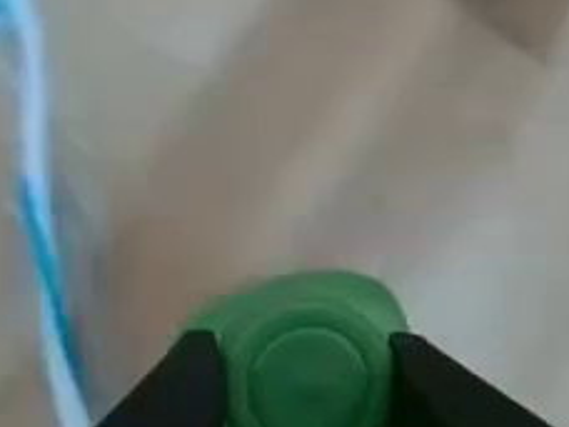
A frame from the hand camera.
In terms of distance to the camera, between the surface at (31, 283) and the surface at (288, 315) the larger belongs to the surface at (31, 283).
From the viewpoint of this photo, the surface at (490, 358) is 0.231 m away.
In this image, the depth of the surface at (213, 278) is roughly 0.221 m.
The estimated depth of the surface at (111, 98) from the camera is 0.222 m.
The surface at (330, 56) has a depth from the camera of 0.233 m.
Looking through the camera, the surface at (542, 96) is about 0.240 m away.
